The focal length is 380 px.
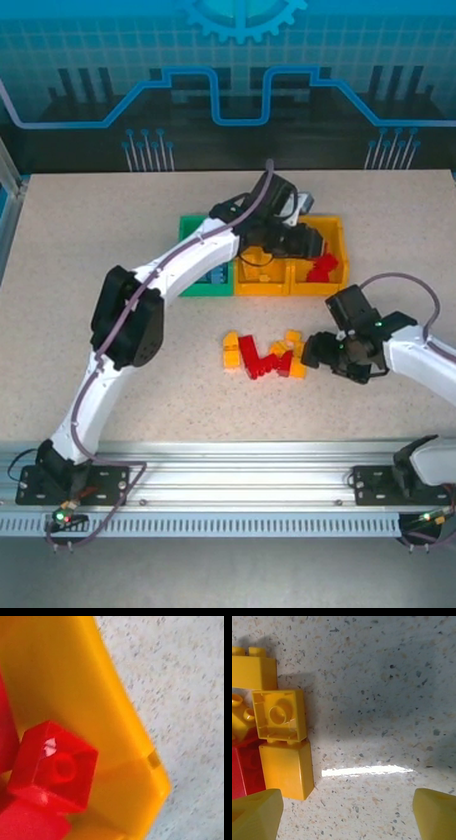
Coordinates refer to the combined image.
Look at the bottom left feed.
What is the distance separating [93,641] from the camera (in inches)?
6.35

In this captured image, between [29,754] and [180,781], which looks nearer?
[29,754]

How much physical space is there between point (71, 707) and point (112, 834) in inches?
2.82

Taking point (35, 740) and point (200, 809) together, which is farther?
point (200, 809)

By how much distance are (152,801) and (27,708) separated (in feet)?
0.282

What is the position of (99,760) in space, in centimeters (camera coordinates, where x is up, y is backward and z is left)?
(-1.6, -18.4, 0.6)

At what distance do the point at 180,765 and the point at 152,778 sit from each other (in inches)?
5.05

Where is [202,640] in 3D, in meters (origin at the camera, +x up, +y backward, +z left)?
(0.075, -0.333, -0.078)

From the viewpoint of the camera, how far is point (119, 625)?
27.8cm

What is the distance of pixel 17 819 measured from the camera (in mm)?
170

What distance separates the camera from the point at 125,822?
0.191 meters

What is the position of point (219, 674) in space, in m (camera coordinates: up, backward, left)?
(0.047, -0.341, -0.096)

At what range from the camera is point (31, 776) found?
0.158 m

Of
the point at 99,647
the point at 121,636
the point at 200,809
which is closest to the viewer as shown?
the point at 99,647

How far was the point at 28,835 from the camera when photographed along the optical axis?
17.2cm

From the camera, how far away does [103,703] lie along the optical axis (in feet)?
0.547

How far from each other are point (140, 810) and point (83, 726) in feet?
0.163

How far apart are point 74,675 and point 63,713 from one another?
0.079ft

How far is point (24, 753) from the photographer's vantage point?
16.7cm

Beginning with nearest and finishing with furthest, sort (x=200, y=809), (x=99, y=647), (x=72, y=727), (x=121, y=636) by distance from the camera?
1. (x=99, y=647)
2. (x=72, y=727)
3. (x=121, y=636)
4. (x=200, y=809)

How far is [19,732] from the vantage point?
21.4cm
